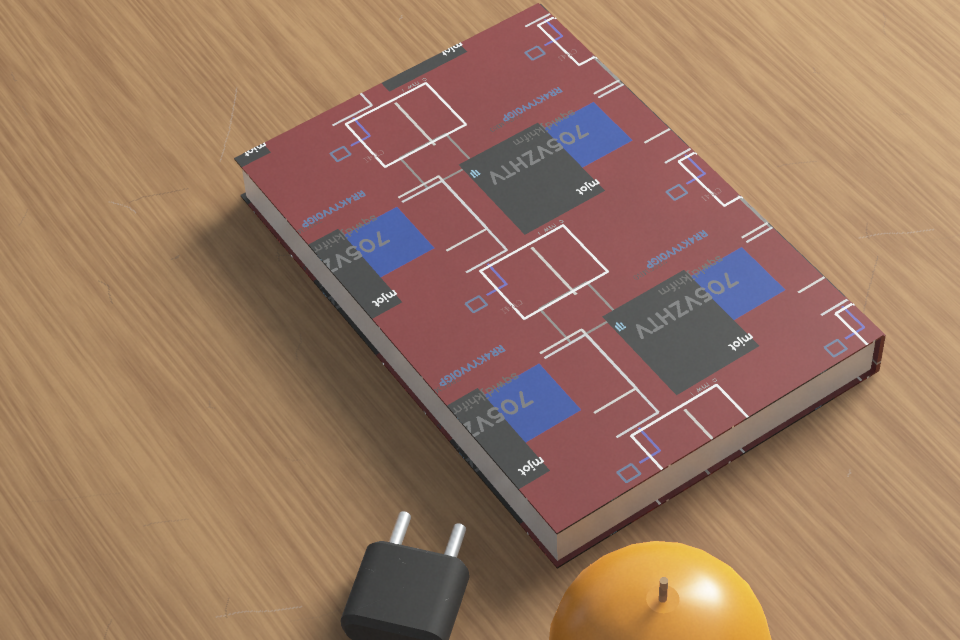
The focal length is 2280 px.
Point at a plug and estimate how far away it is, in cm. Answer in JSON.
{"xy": [406, 589], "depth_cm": 73.0}
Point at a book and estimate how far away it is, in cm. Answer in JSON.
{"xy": [557, 278], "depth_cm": 80.0}
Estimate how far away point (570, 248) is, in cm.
80.9
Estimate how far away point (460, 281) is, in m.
0.801
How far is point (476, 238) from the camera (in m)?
0.813
